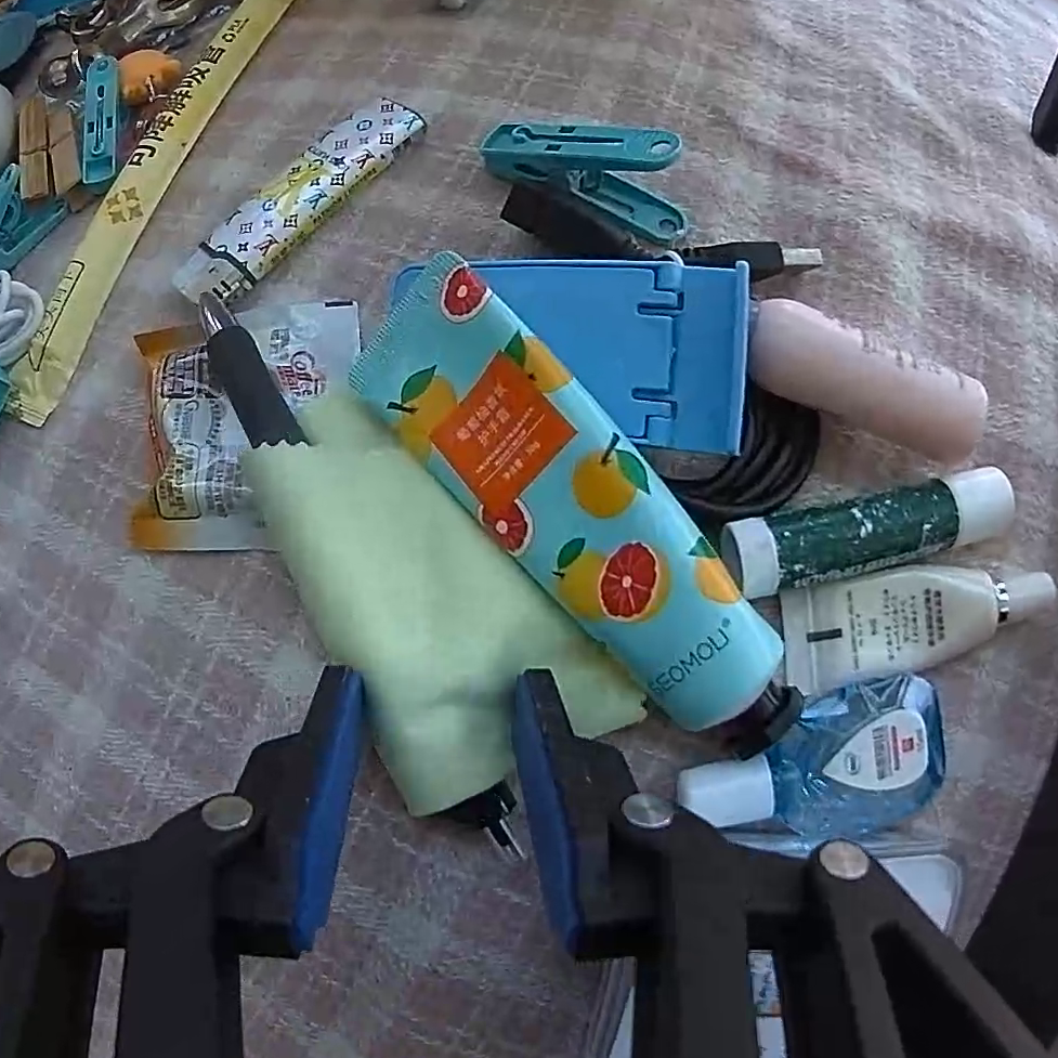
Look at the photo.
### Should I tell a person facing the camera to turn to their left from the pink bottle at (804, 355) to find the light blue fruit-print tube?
no

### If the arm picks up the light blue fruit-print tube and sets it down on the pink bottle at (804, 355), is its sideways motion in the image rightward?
yes

